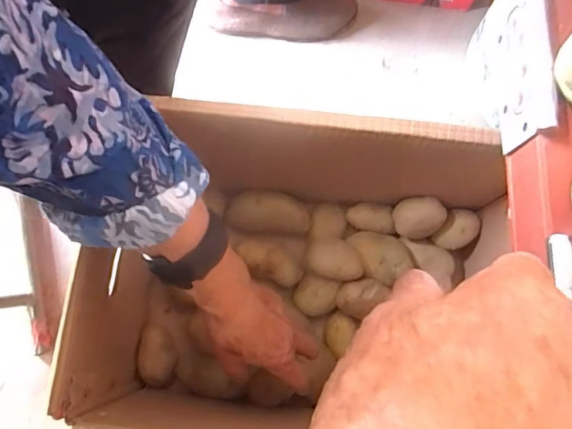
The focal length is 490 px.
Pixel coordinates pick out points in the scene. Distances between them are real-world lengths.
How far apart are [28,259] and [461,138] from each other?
0.526 m

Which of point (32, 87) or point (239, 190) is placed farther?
point (239, 190)

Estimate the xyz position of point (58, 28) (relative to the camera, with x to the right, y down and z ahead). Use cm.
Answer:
(-10.6, -8.7, 22.4)

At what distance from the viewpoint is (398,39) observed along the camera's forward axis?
71.8 centimetres

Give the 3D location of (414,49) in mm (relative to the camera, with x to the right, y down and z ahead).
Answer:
(186, -238, 713)

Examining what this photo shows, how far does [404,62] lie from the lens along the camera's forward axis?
2.337ft

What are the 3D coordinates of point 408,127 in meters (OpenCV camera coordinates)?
(0.105, -0.074, 0.421)

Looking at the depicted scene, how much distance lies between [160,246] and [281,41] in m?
0.488

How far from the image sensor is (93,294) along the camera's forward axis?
1.324 ft

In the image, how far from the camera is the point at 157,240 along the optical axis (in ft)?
1.000

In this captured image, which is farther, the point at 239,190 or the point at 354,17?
the point at 354,17

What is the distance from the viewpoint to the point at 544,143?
24.8cm

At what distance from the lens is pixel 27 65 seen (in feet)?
0.691

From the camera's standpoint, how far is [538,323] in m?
0.122

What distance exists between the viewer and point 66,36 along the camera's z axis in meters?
0.229

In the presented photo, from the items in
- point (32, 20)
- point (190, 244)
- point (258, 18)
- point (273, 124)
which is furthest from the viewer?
point (258, 18)

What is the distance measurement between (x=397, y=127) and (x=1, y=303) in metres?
0.497

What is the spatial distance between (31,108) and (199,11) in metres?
0.513

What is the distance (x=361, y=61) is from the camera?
0.721m

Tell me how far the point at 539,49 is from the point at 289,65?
51.7 centimetres

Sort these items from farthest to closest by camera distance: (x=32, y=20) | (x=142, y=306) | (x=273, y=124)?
(x=142, y=306) → (x=273, y=124) → (x=32, y=20)

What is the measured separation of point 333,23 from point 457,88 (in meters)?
0.199
